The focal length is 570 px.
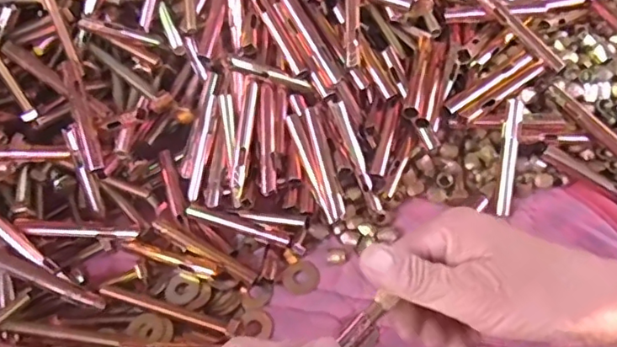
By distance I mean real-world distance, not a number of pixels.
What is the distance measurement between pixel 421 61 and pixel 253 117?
0.132m

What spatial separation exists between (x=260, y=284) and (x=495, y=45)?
0.842 feet

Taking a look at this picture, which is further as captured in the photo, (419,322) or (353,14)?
(353,14)

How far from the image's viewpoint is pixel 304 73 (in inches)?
16.30

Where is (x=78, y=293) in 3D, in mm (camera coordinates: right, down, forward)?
(-158, 83, 401)

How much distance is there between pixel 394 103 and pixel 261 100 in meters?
0.099

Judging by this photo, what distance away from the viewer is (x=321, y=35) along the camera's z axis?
1.396ft

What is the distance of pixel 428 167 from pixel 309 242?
0.105m

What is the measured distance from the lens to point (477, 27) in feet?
1.482

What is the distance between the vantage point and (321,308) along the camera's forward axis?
387mm

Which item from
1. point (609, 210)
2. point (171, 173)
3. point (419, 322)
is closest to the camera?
point (419, 322)

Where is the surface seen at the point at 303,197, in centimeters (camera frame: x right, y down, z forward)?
(-0.4, 1.7, 41.5)

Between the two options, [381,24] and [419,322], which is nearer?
[419,322]

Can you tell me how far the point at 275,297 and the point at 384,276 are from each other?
0.141 meters

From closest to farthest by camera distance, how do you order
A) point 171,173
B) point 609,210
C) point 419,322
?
point 419,322
point 609,210
point 171,173

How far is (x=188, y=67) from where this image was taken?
17.83 inches

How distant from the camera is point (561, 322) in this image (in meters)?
0.255

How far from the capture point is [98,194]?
0.432 m

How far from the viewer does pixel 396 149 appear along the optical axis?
1.374ft

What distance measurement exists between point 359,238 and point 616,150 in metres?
0.195

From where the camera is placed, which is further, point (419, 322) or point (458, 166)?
point (458, 166)

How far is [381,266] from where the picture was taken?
0.275m

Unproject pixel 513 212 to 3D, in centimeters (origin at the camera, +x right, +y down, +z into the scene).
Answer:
(14.8, 2.8, 40.5)
